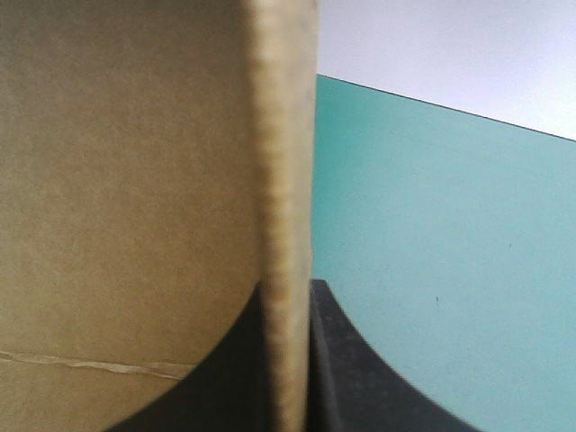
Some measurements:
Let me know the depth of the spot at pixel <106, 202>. 0.163 m.
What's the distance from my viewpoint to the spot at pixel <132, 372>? 0.179 m.
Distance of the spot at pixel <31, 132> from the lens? 0.160 m.
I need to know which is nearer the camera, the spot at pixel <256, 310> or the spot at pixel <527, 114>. The spot at pixel <256, 310>.
